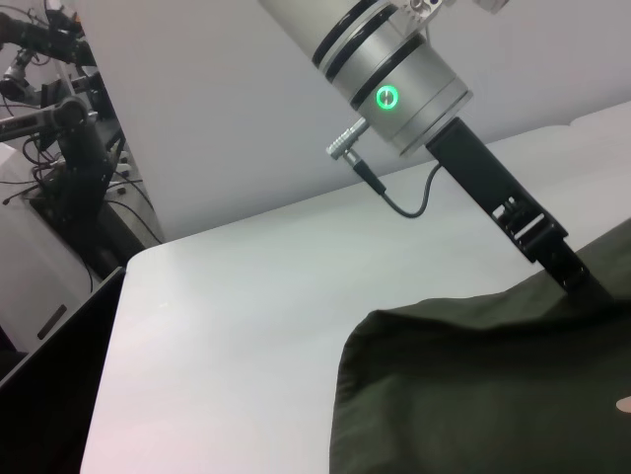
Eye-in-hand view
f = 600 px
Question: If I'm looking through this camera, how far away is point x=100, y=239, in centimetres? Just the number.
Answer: 159.0

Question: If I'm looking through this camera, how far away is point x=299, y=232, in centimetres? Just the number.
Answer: 68.6

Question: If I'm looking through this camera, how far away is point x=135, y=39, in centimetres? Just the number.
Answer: 68.3

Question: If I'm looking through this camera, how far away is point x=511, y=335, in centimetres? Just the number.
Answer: 42.6

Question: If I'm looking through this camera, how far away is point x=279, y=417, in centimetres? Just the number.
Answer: 41.6

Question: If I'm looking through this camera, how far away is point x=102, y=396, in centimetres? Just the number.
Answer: 49.3

